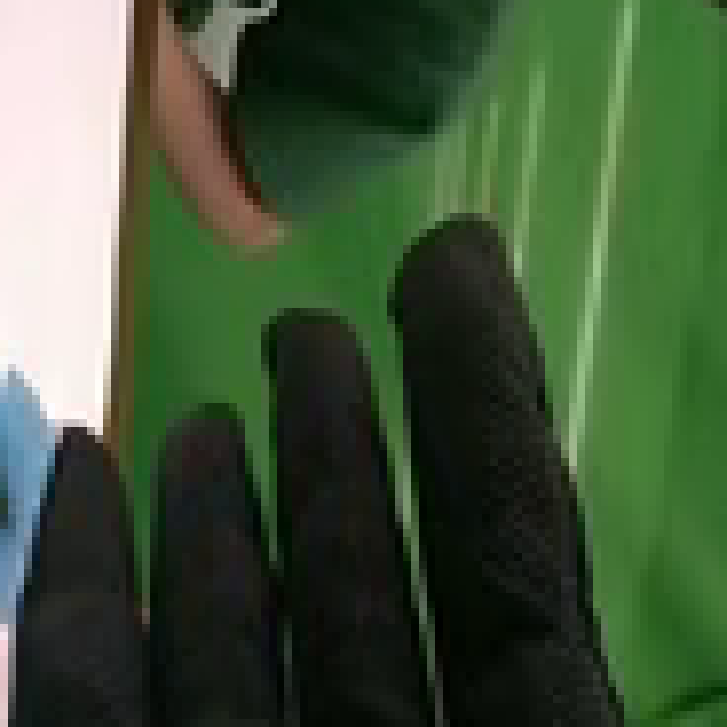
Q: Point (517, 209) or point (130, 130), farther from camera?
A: Looks like point (517, 209).
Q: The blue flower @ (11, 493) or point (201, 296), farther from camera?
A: Looks like point (201, 296).
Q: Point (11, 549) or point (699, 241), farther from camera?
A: Looks like point (699, 241).
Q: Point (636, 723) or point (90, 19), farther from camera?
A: Looks like point (636, 723).
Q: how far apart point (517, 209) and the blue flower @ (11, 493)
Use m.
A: They're about 1.140 metres apart.
